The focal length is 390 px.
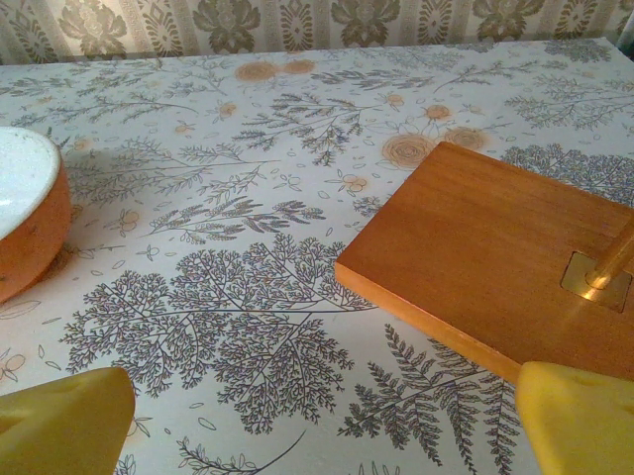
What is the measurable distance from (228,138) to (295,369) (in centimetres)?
19.3

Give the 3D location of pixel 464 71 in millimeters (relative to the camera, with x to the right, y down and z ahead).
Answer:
(131, -150, 348)

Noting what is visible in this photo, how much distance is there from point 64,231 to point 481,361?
216 millimetres

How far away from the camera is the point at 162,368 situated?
17.9 centimetres

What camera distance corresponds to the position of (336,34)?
403 millimetres

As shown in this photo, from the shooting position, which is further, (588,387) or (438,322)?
(438,322)

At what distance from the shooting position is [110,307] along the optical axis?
20.2 cm

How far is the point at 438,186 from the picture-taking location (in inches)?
8.85

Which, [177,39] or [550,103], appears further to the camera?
[177,39]

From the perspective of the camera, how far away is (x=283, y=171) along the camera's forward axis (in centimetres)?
26.7

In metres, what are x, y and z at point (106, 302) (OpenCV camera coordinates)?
(-0.114, 0.035, 0.204)

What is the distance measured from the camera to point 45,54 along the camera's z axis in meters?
0.42

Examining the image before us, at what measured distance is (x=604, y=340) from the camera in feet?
0.53

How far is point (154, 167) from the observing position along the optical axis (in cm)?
27.8

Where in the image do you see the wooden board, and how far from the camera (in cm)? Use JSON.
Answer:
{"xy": [495, 257], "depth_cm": 19.1}

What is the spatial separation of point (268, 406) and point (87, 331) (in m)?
0.10

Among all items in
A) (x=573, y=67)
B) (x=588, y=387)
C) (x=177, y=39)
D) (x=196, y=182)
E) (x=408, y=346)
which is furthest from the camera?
(x=177, y=39)

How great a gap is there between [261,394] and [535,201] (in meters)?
0.18
